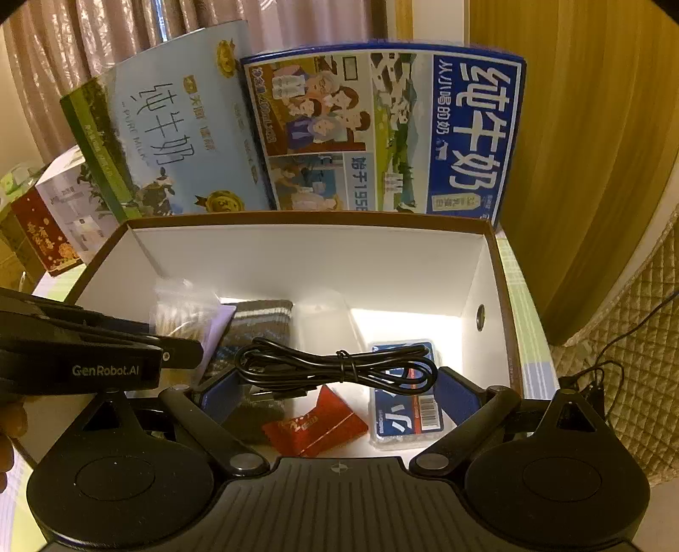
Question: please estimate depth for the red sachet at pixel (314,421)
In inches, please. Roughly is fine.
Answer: The depth of the red sachet at pixel (314,421) is 9 in.

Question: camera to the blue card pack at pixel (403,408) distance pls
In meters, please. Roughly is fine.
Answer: Looking through the camera, the blue card pack at pixel (403,408) is about 0.22 m away.

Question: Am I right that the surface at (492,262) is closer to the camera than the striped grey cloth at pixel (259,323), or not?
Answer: Yes

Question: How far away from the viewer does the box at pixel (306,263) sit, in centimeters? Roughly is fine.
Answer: The box at pixel (306,263) appears at a camera distance of 27 cm.

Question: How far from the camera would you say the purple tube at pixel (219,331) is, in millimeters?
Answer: The depth of the purple tube at pixel (219,331) is 282 mm.

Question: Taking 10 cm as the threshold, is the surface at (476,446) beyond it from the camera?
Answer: No

